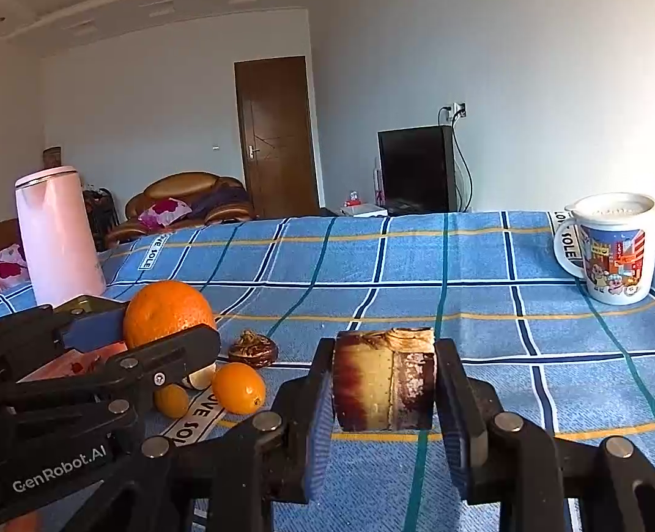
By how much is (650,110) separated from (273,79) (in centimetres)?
427.9

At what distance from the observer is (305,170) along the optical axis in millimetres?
4649

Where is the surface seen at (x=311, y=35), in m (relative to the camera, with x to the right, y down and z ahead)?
(-0.291, -2.853, 4.053)

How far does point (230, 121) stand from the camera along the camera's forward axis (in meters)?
4.192

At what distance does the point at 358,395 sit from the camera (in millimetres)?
100

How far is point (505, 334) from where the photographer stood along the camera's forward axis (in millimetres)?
288

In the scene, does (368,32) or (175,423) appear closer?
(175,423)

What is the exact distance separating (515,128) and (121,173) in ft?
13.815

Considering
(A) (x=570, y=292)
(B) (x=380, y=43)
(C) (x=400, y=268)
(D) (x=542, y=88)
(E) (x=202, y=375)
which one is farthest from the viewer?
(B) (x=380, y=43)

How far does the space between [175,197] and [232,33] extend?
2.122 meters

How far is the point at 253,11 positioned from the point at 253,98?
1149mm

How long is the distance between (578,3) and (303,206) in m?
4.107

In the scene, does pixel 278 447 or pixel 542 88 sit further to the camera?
pixel 542 88

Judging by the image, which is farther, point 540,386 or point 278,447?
point 540,386

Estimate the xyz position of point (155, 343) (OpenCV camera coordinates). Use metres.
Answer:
(-0.069, 0.030, 0.135)

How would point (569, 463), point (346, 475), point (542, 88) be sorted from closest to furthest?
point (569, 463)
point (346, 475)
point (542, 88)

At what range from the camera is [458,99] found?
1646 millimetres

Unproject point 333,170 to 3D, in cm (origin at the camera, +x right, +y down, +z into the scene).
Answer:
(4.8, -106.5, 411.5)

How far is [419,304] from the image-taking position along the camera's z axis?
37.1cm

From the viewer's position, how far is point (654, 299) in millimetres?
265

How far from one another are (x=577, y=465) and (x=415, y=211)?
198.8cm

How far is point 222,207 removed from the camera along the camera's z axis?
3558 millimetres

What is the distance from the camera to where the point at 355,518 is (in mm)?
153
